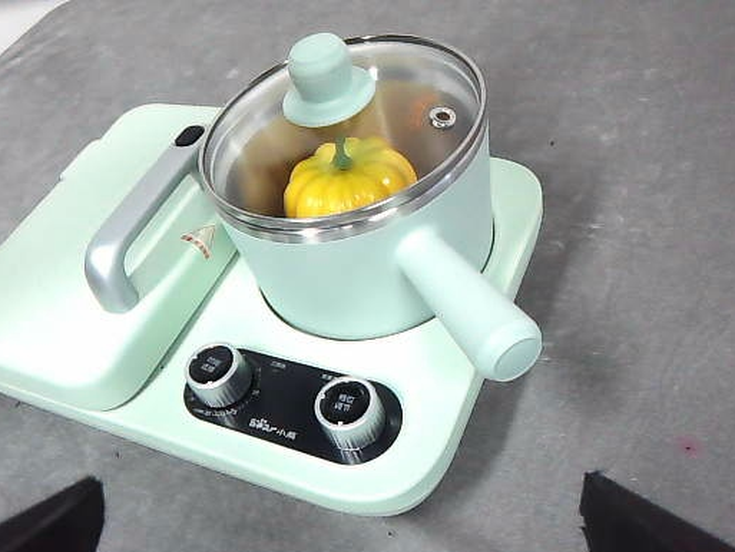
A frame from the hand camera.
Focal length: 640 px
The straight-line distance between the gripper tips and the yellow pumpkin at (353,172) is 284 mm.
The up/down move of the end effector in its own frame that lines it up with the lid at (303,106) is 65 mm up.
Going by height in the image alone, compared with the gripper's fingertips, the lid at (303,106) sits higher.
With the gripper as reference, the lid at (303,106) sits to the left.
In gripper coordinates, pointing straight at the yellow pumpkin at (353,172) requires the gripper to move up.
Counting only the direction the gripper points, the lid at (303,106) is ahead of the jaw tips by 237 mm.
